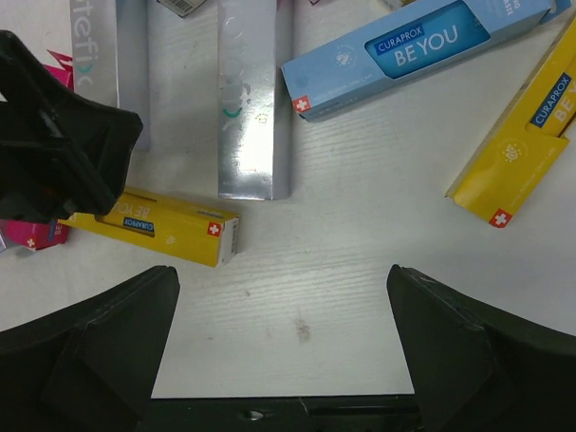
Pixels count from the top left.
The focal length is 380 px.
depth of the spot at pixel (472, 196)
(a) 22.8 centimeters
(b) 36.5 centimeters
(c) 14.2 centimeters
a

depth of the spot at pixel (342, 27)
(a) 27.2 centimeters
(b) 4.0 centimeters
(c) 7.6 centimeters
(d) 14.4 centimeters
a

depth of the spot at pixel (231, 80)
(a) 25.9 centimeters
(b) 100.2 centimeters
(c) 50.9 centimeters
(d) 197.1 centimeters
a

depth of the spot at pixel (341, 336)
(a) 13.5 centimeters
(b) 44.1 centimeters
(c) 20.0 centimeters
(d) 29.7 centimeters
d

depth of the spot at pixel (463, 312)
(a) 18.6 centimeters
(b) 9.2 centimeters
b

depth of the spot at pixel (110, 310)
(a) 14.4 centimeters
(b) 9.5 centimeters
b

